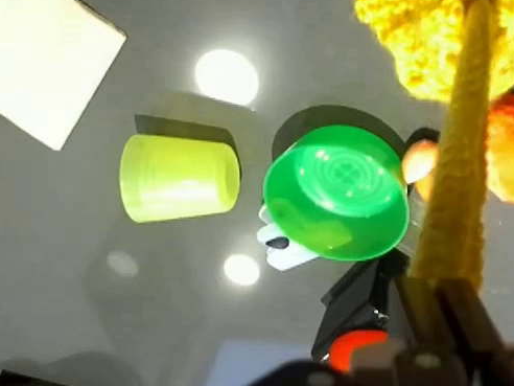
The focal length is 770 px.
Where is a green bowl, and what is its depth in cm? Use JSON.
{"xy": [333, 187], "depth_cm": 65.0}
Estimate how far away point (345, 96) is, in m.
0.593
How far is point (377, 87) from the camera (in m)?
0.579
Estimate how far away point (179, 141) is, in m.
0.644
